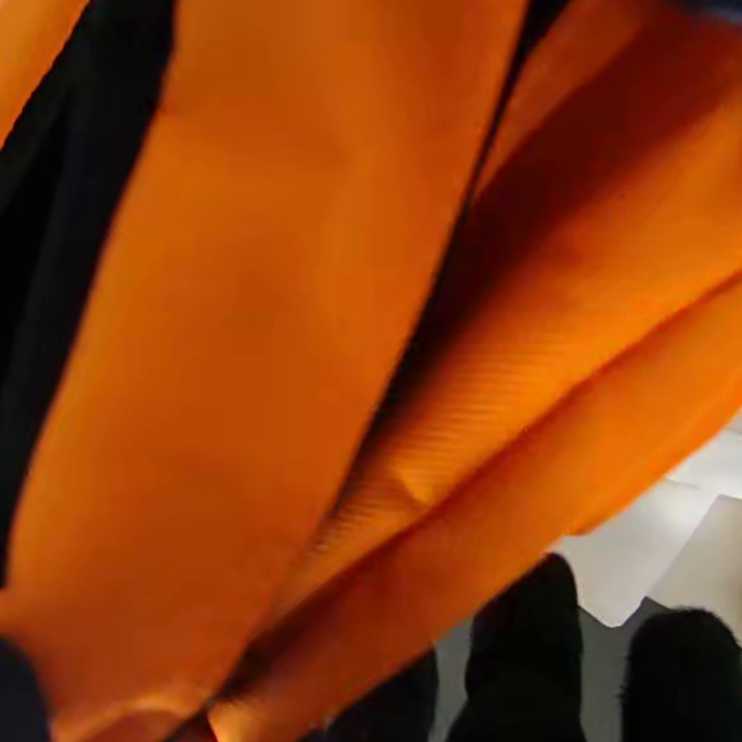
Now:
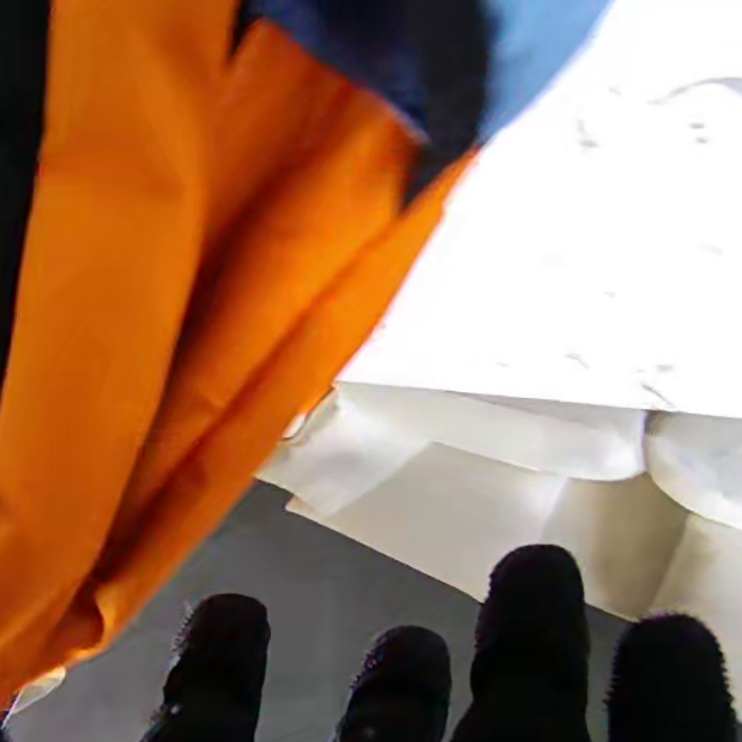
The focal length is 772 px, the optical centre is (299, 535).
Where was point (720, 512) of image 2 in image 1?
out of view
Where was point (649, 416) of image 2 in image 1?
out of view
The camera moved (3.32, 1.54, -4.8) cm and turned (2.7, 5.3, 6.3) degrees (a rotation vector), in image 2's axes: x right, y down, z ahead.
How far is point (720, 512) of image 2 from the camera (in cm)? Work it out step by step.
Match in image 1: out of view, so can't triangulate
Estimated depth ≈ 63.1 cm
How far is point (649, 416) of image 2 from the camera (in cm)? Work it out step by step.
Match in image 1: out of view, so can't triangulate
Estimated depth ≈ 68.7 cm
